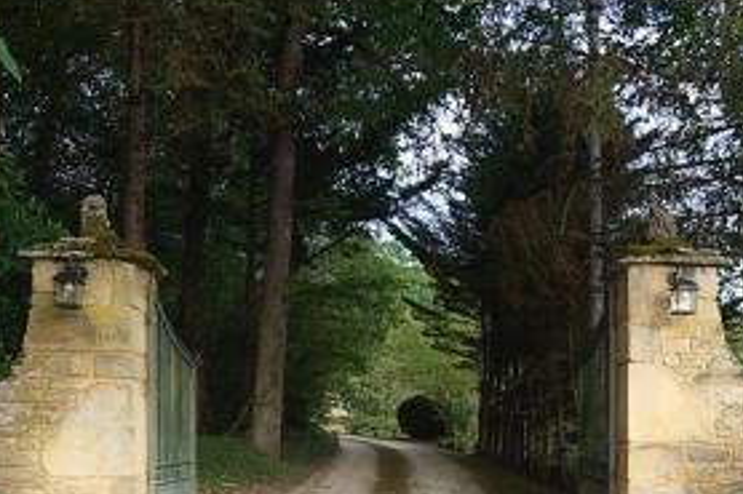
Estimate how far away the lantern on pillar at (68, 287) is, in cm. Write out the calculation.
Edges: (70, 259), (70, 309)
True span: about 34.5 cm
Span in pixels = 309 - 259 = 50 px
Focal length: about 1040 px
Depth = focal length * true span / span in pixels = 1040 * 34.5 / 50 = 717.6 cm
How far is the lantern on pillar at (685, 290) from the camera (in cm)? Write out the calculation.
Edges: (682, 265), (683, 315)
True span: about 36.3 cm
Span in pixels = sqrt((683 - 682)^2 + (315 - 265)^2) = 50 px
Depth = focal length * true span / span in pixels = 1040 * 36.3 / 50 = 755.0 cm
